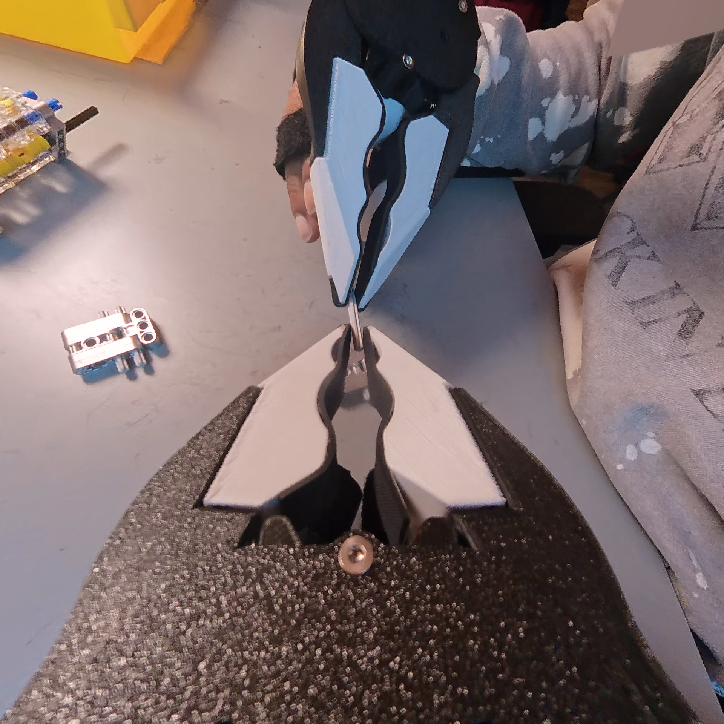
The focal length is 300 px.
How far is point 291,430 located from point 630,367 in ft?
0.64

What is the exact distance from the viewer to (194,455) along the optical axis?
0.07m

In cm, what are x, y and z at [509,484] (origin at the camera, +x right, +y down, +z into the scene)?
(3.3, 2.8, 6.8)

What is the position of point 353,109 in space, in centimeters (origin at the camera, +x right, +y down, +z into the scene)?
(-0.4, -11.1, 13.4)

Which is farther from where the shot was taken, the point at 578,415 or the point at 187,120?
the point at 187,120

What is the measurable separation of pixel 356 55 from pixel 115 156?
20.0cm

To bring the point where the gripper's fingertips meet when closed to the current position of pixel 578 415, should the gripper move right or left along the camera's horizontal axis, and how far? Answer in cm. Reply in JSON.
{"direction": "right", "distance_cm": 13.9}

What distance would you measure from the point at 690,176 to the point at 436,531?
23.6 cm

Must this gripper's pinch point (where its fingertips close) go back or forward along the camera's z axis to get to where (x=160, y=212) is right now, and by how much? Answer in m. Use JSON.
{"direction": "forward", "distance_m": 0.055}

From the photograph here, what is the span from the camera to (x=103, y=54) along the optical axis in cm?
25.9

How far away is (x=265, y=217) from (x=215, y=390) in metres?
0.14

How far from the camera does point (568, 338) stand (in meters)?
0.22

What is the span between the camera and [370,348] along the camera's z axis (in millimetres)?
122

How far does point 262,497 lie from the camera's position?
0.213 feet

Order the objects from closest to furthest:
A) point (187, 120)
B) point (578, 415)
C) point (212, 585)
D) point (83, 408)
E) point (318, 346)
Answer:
1. point (212, 585)
2. point (318, 346)
3. point (83, 408)
4. point (578, 415)
5. point (187, 120)

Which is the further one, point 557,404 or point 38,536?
point 557,404

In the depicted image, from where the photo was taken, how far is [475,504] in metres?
0.06

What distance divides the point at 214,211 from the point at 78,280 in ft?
0.31

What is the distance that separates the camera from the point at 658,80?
0.23 meters

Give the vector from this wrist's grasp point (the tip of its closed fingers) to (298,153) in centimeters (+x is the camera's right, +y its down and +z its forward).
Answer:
(-3.3, -9.2, 0.2)

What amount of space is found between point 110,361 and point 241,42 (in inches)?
14.83

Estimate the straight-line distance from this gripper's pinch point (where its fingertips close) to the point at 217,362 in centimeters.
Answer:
8.5

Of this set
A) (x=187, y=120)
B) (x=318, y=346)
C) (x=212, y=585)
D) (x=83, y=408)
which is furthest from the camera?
(x=187, y=120)

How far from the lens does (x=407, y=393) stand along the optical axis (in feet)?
0.31

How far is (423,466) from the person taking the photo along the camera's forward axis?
72 millimetres

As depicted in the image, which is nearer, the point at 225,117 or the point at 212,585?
the point at 212,585

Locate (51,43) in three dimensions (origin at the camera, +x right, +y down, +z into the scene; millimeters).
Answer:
(-259, -266, 253)
